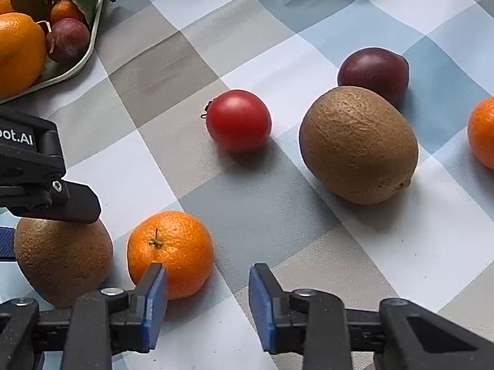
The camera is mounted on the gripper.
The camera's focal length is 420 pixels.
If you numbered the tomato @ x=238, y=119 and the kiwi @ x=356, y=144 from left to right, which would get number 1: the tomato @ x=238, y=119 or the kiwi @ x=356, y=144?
the tomato
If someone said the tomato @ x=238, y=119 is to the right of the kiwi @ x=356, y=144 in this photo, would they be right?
no
